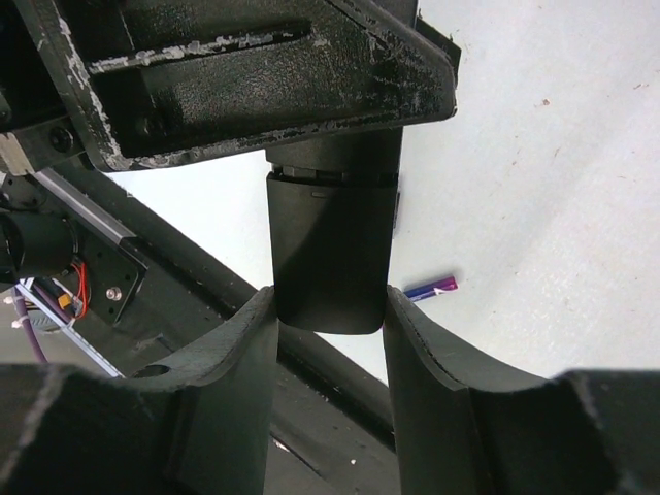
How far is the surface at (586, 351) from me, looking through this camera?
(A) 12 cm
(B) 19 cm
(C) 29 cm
(C) 29 cm
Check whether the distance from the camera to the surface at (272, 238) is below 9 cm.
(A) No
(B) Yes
(A) No
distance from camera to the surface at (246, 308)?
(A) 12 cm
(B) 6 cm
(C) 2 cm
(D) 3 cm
(A) 12 cm
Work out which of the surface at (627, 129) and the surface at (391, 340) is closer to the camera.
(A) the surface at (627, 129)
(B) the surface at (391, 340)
(B) the surface at (391, 340)
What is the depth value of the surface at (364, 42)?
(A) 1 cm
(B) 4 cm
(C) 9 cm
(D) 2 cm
(C) 9 cm
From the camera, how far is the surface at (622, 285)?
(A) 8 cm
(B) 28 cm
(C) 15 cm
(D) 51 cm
(B) 28 cm
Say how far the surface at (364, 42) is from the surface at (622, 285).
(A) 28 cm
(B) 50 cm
(A) 28 cm
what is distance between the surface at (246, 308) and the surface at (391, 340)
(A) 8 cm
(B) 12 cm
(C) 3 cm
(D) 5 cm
(D) 5 cm
